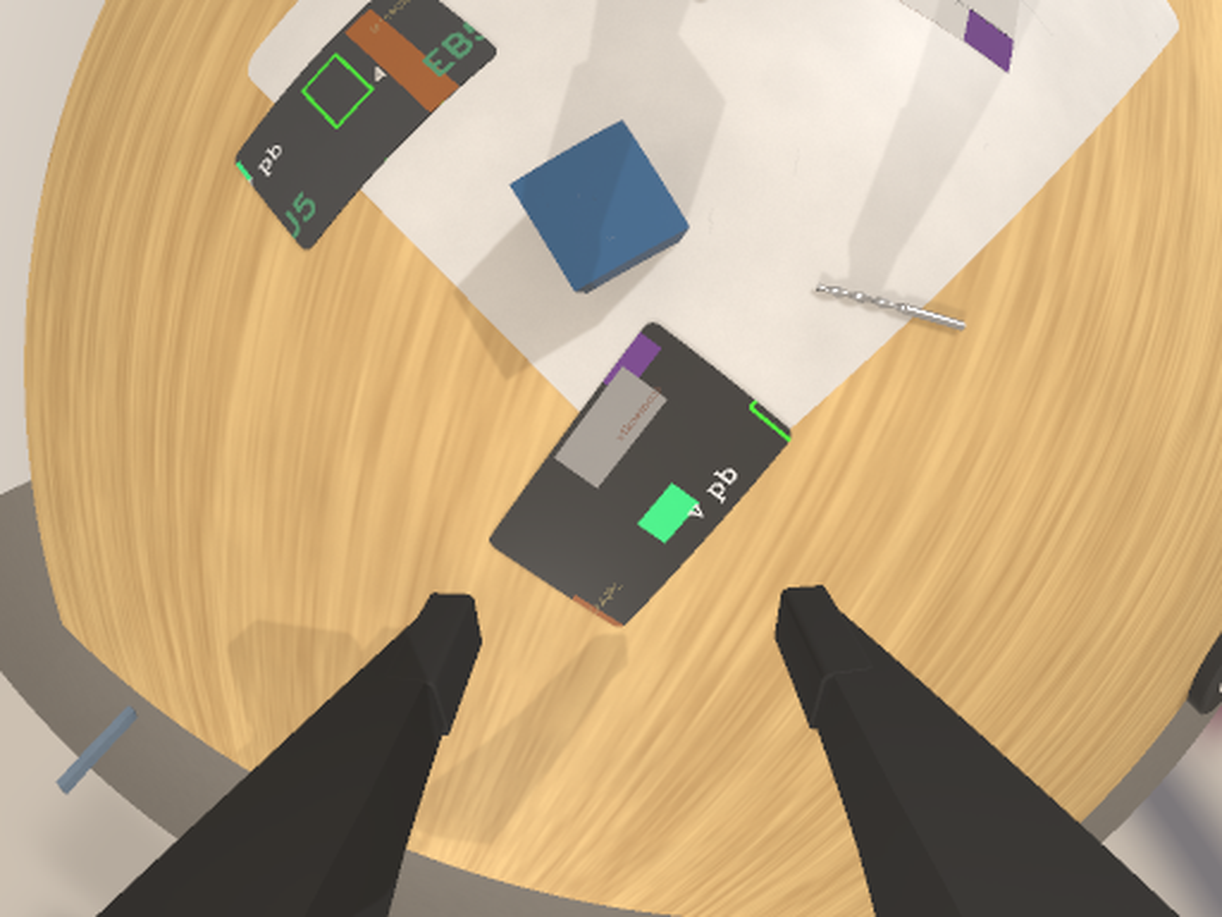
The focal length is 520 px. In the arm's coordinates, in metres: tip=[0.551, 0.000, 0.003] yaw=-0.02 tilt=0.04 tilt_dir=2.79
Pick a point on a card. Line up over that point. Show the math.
Card: at (640, 478)
Going straight down, the gripper lands at: (632, 513)
Gap right in the picture ≈ 0.003 m
Gap up in the picture ≈ 0.011 m
Picture right, in the arm's axes = (cos(yaw), sin(yaw)) = (cos(-0.02), sin(-0.02)) = (1.000, -0.020)
Picture up, in the arm's axes = (-sin(yaw), cos(yaw)) = (0.020, 1.000)
Move = gap right * picture right + gap up * picture up = 0.003 * (1.000, -0.020) + 0.011 * (0.020, 1.000) = (0.003, 0.011) m
Goal = tip + move = (0.551, 0.000) + (0.003, 0.011) = (0.554, 0.011) m
Length of the move = sqrt(0.003^2 + 0.011^2) = 0.011 m
Lined up before moving (within 0.02 m)? 0.011 < 0.02, so yes
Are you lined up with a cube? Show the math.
Cube: at (600, 208)
Going straight down, the gripper lands at: (632, 513)
Gap right in the picture ≈ -0.005 m
Gap up in the picture ≈ 0.083 m
Picture right, in the arm's axes = (cos(yaw), sin(yaw)) = (cos(-0.02), sin(-0.02)) = (1.000, -0.020)
Picture up, in the arm's axes = (-sin(yaw), cos(yaw)) = (0.020, 1.000)
Move = gap right * picture right + gap up * picture up = -0.005 * (1.000, -0.020) + 0.083 * (0.020, 1.000) = (-0.003, 0.083) m
Goal = tip + move = (0.551, 0.000) + (-0.003, 0.083) = (0.548, 0.083) m
Length of the move = sqrt((-0.003)^2 + 0.083^2) = 0.083 m
Lined up (within 0.02 m)? 0.083 >= 0.02, so no
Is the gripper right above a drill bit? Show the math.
Drill bit: at (898, 306)
Going straight down, the gripper lands at: (632, 513)
Gap right in the picture ≈ 0.079 m
Gap up in the picture ≈ 0.064 m
Picture right, in the arm's axes = (cos(yaw), sin(yaw)) = (cos(-0.02), sin(-0.02)) = (1.000, -0.020)
Picture up, in the arm's axes = (-sin(yaw), cos(yaw)) = (0.020, 1.000)
Move = gap right * picture right + gap up * picture up = 0.079 * (1.000, -0.020) + 0.064 * (0.020, 1.000) = (0.080, 0.062) m
Goal = tip + move = (0.551, 0.000) + (0.080, 0.062) = (0.631, 0.062) m
Length of the move = sqrt(0.080^2 + 0.062^2) = 0.101 m
Lined up (within 0.02 m)? 0.101 >= 0.02, so no
